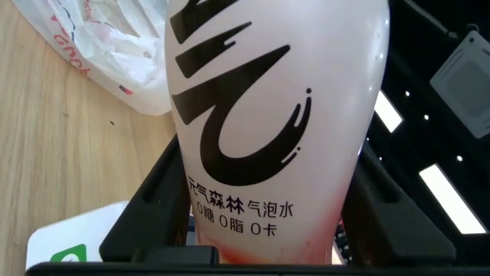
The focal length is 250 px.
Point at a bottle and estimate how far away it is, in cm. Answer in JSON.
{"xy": [276, 61], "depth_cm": 5.8}
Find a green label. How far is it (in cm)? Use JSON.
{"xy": [73, 254], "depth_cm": 12.1}
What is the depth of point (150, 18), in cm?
43.1
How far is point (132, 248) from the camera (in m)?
0.065
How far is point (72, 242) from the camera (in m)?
0.124
